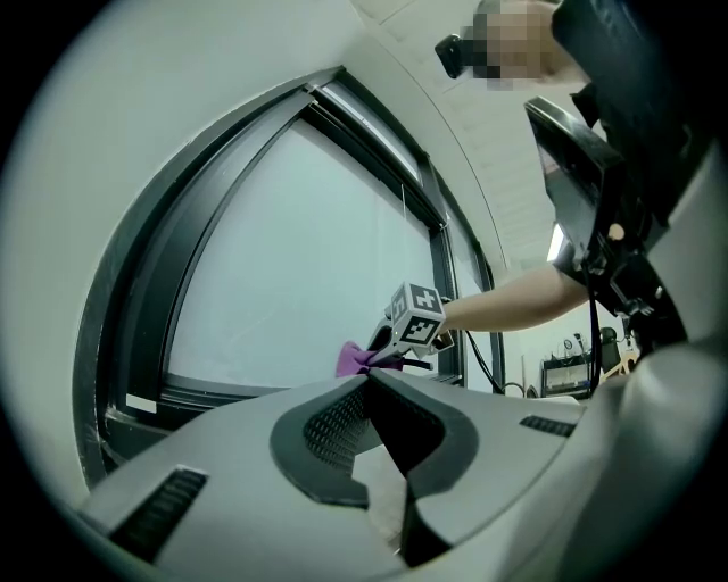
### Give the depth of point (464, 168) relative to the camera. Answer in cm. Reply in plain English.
It's about 129.0 centimetres away.

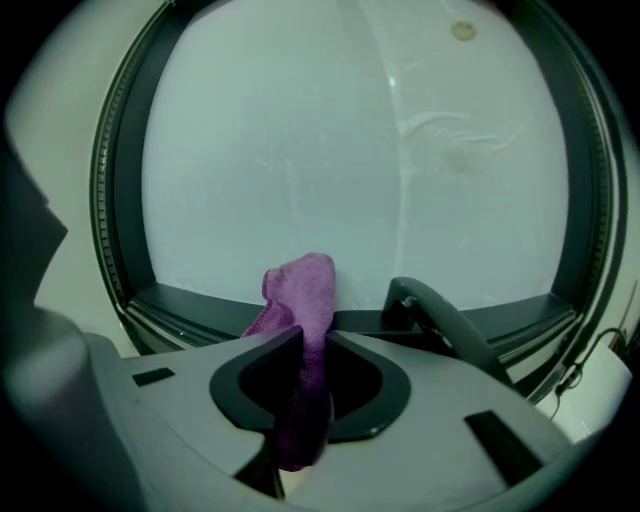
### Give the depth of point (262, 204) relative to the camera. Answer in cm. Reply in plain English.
It's about 13.7 centimetres away.

